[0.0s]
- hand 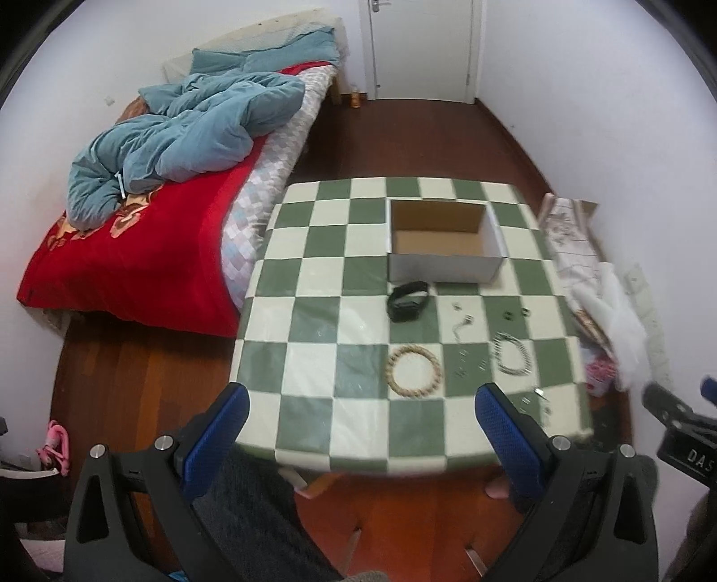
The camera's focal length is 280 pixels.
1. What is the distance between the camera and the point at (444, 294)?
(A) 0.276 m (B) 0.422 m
B
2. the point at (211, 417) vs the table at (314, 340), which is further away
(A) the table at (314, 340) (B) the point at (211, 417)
A
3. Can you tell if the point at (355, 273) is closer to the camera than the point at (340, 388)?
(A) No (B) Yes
A
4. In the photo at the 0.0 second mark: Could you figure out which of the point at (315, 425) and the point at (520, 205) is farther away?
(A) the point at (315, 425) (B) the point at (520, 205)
B
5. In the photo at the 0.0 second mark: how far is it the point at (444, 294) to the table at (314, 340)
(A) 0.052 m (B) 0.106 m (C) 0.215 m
C
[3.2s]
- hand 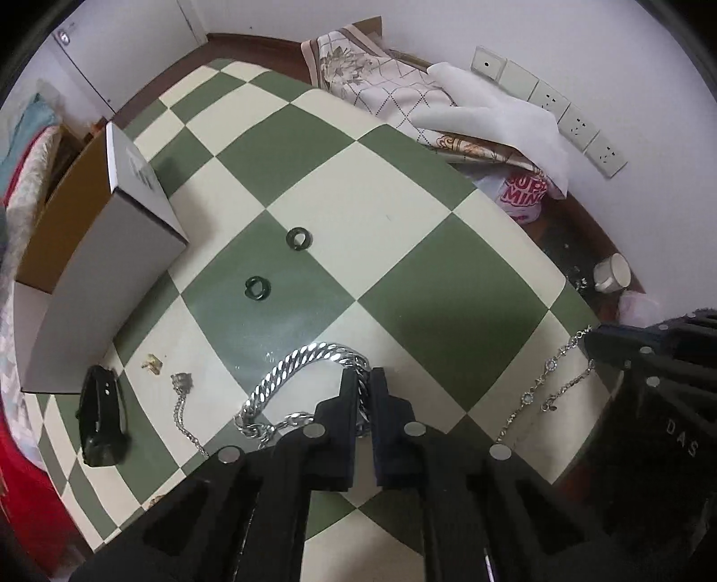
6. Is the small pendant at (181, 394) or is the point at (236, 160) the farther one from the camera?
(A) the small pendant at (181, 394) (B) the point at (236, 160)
B
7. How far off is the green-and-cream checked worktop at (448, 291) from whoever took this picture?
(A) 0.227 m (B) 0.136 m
B
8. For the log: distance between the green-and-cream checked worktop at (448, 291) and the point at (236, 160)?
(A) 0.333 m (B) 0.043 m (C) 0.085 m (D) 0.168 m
D
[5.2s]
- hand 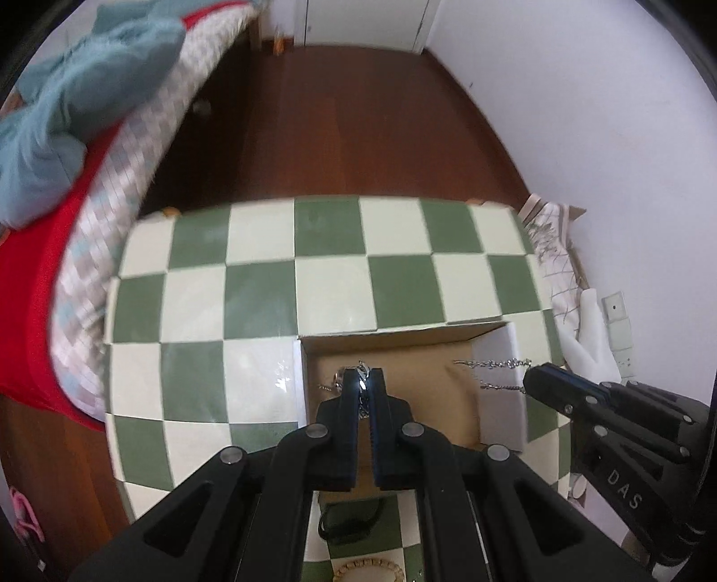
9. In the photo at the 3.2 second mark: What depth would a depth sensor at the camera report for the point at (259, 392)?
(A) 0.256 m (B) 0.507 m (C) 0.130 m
C
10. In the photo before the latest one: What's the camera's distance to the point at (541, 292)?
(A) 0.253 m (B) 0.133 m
B
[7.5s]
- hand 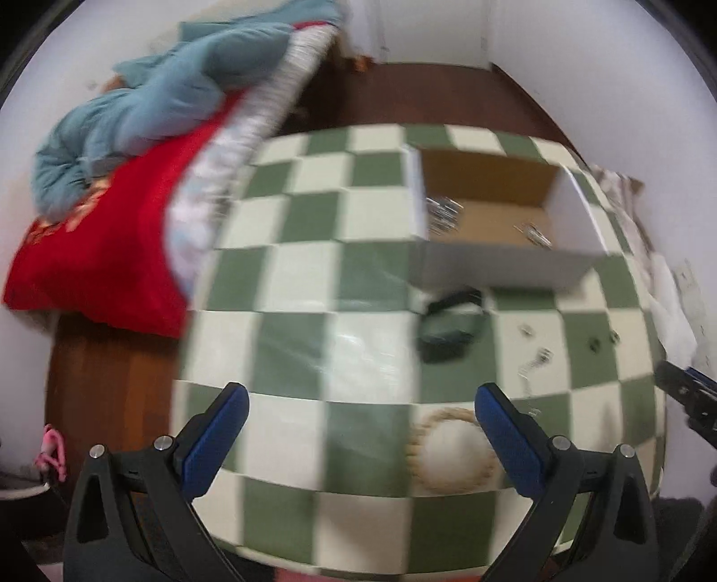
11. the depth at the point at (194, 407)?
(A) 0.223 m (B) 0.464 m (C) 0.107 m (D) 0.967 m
A
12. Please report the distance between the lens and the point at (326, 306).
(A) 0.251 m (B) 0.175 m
A
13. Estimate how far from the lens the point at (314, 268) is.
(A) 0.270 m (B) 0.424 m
A
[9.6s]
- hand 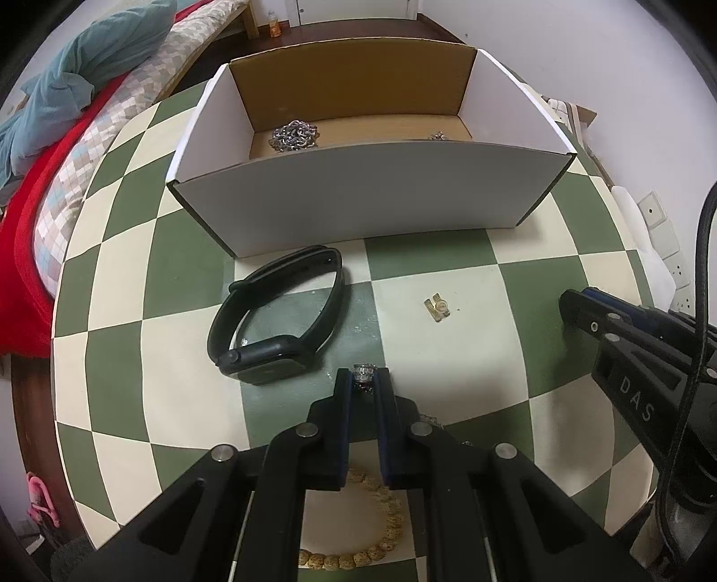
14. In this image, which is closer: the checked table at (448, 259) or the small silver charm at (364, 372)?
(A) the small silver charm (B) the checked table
A
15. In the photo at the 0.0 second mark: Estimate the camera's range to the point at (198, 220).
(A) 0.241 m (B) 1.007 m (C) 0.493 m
C
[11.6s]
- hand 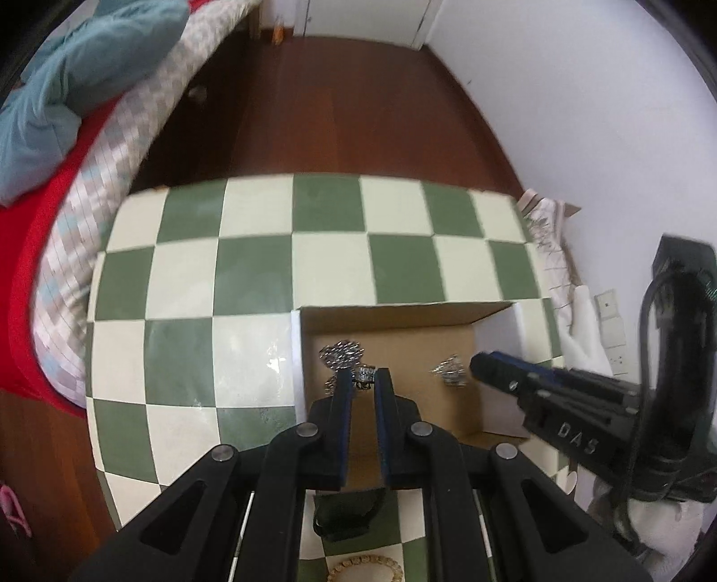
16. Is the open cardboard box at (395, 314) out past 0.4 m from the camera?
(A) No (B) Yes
A
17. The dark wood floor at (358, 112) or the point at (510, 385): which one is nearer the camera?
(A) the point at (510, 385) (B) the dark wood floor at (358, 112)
A
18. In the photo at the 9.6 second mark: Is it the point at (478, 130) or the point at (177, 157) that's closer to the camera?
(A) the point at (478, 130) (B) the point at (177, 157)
B
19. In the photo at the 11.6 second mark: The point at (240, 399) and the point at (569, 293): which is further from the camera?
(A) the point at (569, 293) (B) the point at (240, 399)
A
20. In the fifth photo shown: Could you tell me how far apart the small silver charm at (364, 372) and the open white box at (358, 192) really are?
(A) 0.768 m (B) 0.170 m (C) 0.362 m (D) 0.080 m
D
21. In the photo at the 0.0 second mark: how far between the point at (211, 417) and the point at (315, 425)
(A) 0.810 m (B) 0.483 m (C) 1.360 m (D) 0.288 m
D
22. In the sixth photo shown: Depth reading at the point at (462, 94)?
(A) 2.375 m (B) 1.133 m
B
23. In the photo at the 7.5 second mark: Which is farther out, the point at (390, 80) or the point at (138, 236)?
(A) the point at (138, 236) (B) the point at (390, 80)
B
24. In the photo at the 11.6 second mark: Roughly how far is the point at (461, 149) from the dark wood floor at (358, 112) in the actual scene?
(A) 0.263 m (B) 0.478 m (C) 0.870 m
B
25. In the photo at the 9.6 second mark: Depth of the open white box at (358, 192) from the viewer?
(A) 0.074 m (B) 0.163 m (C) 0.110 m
C
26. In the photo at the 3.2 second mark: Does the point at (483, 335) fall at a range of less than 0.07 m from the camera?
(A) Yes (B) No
B
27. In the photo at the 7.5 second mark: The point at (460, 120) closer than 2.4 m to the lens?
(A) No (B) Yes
B
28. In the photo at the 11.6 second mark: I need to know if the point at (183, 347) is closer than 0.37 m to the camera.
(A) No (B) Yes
B
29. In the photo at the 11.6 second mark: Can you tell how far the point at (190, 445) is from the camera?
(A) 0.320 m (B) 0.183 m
B
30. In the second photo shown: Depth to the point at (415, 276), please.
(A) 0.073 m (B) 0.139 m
B
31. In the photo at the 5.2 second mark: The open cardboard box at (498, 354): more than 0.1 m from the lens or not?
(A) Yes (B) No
A
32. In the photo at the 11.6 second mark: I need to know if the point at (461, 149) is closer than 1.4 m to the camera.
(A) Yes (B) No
A
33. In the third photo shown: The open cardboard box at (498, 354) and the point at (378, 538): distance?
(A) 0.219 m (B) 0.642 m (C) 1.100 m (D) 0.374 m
A
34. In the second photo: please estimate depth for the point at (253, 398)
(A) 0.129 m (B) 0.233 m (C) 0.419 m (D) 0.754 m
A
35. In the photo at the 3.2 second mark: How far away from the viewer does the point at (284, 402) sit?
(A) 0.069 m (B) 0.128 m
B
